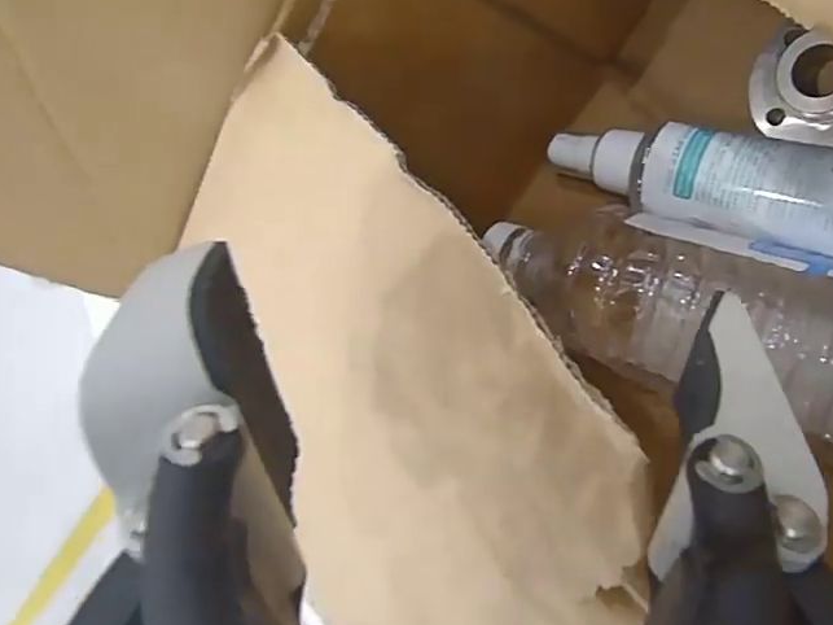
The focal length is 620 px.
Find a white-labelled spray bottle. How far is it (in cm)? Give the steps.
Pixel: (758, 189)
Opposite edges: (727, 235), (748, 135)
Apparent size = √((748 - 727)² + (235 - 135)²) = 102 px
True size ≈ 3.7 cm
Depth = focal length · true size / apparent size = 620 · 3.7 / 102 = 22.5 cm
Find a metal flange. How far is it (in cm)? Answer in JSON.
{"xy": [827, 86], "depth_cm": 23.4}
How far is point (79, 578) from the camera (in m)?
2.02
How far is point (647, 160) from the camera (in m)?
0.24
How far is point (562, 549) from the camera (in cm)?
12.1
